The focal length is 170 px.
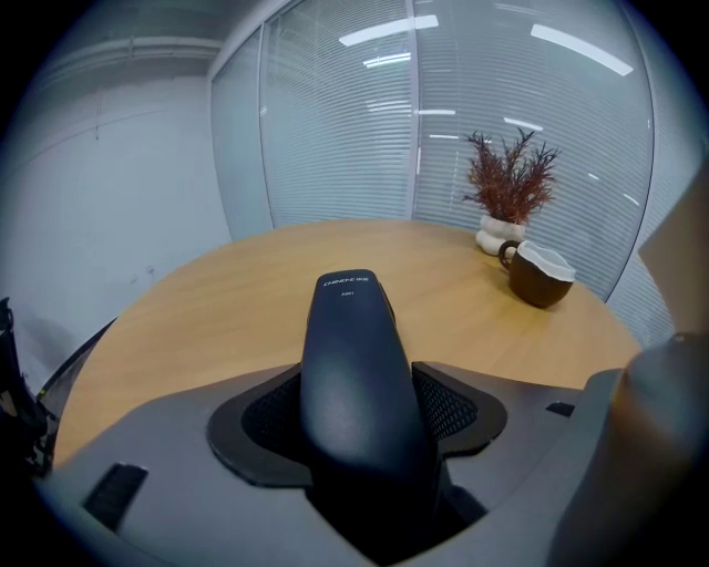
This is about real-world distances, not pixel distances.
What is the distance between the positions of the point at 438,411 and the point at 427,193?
2.393 ft

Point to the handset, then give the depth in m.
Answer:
[349, 332], 0.094 m

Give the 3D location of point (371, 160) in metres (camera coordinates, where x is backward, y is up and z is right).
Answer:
(-0.645, 0.545, 0.066)

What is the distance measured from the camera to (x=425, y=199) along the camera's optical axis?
0.621 m

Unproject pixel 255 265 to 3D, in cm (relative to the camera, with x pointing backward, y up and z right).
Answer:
(-27.8, 3.2, -18.5)

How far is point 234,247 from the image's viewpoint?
0.374 metres

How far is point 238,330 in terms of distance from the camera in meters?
0.151

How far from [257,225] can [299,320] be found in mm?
1533

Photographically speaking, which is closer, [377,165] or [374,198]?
[377,165]

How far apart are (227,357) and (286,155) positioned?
1152mm

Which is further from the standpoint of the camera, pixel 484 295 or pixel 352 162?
pixel 352 162

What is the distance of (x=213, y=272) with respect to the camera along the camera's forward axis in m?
0.258

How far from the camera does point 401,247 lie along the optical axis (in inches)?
13.33

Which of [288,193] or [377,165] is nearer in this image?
[377,165]

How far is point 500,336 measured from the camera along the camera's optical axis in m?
0.139

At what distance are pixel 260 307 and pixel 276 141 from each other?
1188 millimetres

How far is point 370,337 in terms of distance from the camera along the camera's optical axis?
0.307 feet

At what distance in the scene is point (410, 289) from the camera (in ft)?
0.696
